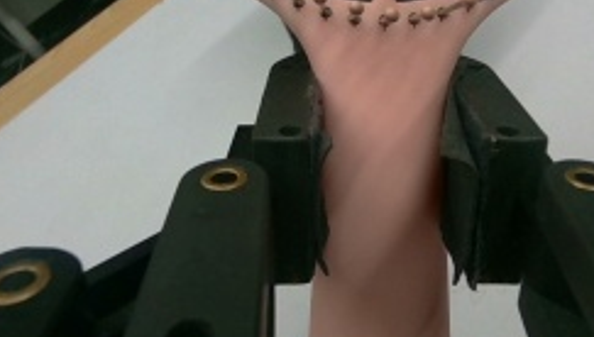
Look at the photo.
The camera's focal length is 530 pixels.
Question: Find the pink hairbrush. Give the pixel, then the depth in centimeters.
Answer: (380, 10), 8.7 cm

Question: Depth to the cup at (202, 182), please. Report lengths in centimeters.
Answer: Not in view.

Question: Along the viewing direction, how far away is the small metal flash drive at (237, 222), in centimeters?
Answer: No small metal flash drive visible.

